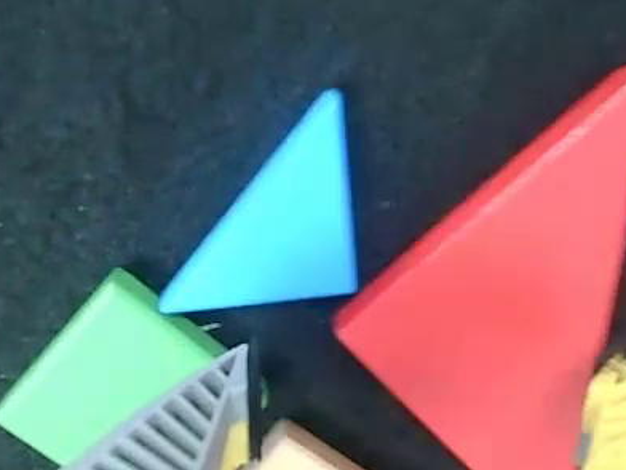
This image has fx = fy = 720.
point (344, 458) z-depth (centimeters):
14.1
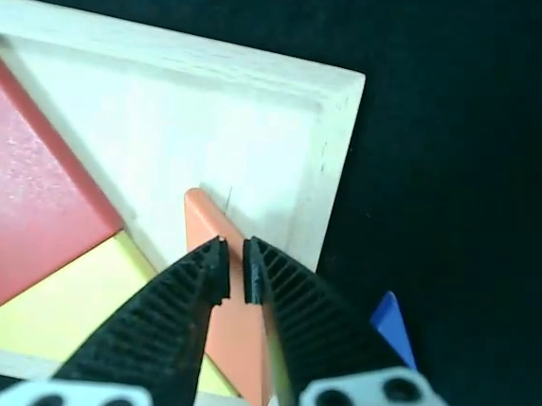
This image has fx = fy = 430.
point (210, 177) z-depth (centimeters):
13.6
